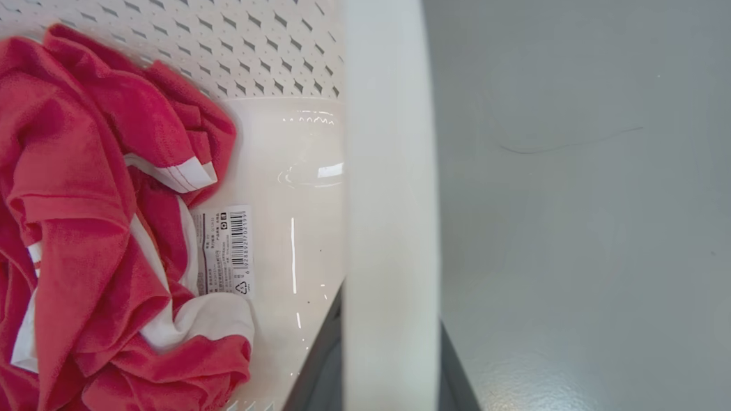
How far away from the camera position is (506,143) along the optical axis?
0.20 metres

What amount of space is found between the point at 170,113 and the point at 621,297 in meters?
0.25

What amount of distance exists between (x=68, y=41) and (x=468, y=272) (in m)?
0.22

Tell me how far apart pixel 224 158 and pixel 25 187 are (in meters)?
0.08

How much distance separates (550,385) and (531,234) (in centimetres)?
8.6

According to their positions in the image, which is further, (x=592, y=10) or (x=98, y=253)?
(x=592, y=10)

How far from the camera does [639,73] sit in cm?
19.2

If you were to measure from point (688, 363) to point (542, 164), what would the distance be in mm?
130

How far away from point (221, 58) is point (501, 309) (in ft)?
0.65

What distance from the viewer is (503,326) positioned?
0.19 metres

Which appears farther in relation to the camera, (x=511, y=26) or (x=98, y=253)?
(x=511, y=26)

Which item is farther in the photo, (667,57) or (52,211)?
(667,57)

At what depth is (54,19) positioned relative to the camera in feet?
0.48

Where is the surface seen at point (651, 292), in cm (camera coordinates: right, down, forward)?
(15.4, 4.7, 17.5)

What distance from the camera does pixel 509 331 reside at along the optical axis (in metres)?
0.19

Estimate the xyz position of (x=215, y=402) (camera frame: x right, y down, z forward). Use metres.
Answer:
(-0.072, 0.095, 0.160)

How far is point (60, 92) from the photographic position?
152mm

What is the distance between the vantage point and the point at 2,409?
0.15 meters

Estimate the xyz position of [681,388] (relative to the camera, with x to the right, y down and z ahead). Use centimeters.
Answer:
(16.7, 9.6, 16.4)

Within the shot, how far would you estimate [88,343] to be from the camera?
5.95 inches

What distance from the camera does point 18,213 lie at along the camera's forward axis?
144 millimetres
